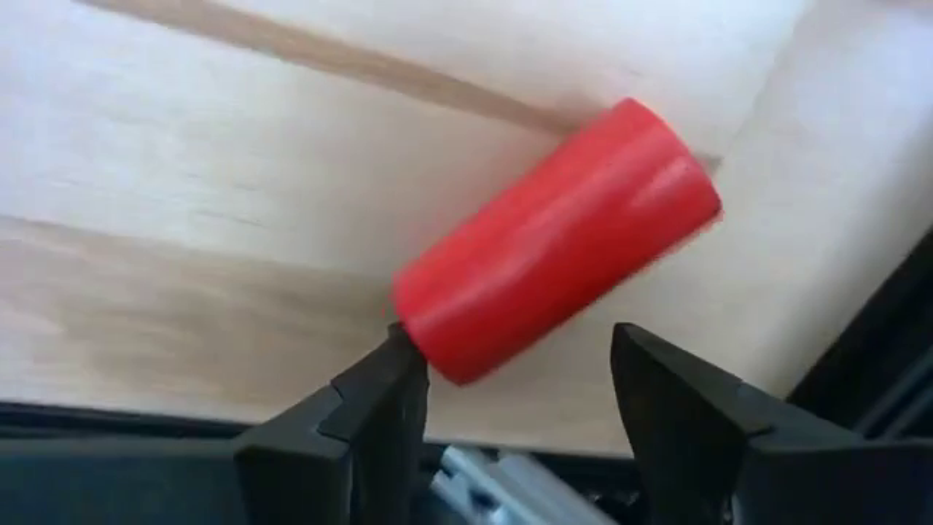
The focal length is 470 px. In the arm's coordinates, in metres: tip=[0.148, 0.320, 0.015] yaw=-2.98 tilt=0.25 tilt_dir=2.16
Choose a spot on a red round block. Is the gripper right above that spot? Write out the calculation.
Red round block: at (561, 239)
Where the gripper would land: (505, 297)
Error right in the image ≈ 0.006 m
Error up in the image ≈ 0.029 m
Image right, in the arm's axes = (cos(yaw), sin(yaw)) = (cos(-2.98), sin(-2.98)) = (-0.987, -0.161)
Image up, in the arm's axes = (-sin(yaw), cos(yaw)) = (0.161, -0.987)
Move = error right × image right + error up × image up = 0.006 × (-0.987, -0.161) + 0.029 × (0.161, -0.987) = (-0.001, -0.030) m
Target = tip + move = (0.148, 0.320) + (-0.001, -0.030) = (0.147, 0.290) m
Distance to move = √((-0.001)² + (-0.030)²) = 0.030 m
Lined up (within 0.02 m)? 0.030 ≥ 0.02, so no
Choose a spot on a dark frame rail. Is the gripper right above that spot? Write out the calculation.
Dark frame rail: at (875, 381)
Where the gripper would land: (505, 297)
Error right in the image ≈ 0.120 m
Error up in the image ≈ -0.038 m
Image right, in the arm's axes = (cos(yaw), sin(yaw)) = (cos(-2.98), sin(-2.98)) = (-0.987, -0.161)
Image up, in the arm's axes = (-sin(yaw), cos(yaw)) = (0.161, -0.987)
Move = error right × image right + error up × image up = 0.120 × (-0.987, -0.161) + (-0.038) × (0.161, -0.987) = (-0.125, 0.018) m
Target = tip + move = (0.148, 0.320) + (-0.125, 0.018) = (0.023, 0.338) m
Distance to move = √((-0.125)² + 0.018²) = 0.126 m
Lined up (within 0.02 m)? 0.126 ≥ 0.02, so no
